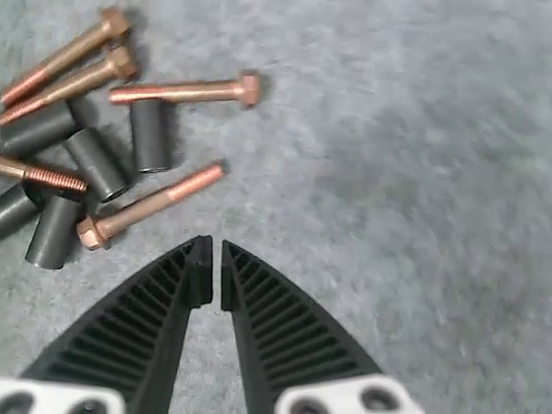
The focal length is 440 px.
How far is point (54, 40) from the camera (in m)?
0.23
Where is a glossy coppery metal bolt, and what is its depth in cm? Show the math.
Pixel: (94, 231)
Edges: (80, 238), (214, 182)
Size in the image = √((214 − 80)² + (238 − 182)²) = 145 px
Physical size ≈ 6.8 cm
Distance from the camera = focal length × physical size ÷ size in the image = 440 × 6.8 ÷ 145 = 20.6 cm
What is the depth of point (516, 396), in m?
0.23
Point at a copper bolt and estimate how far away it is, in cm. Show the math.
Pixel: (114, 24)
Edges: (0, 93), (123, 15)
Size in the image = √((123 − 0)² + (93 − 15)²) = 146 px
Physical size ≈ 7.1 cm
Distance from the camera = focal length × physical size ÷ size in the image = 440 × 7.1 ÷ 146 = 21.4 cm
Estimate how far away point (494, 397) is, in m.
0.23
